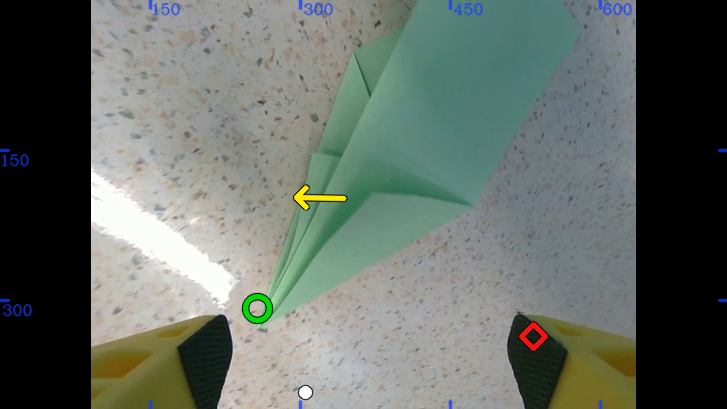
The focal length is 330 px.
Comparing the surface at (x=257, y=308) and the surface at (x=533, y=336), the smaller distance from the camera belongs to the surface at (x=533, y=336).
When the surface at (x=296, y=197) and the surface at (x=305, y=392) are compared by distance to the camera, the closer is the surface at (x=296, y=197).
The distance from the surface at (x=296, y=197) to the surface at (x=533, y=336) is 111 millimetres.
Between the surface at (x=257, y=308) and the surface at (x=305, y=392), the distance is 69 millimetres.
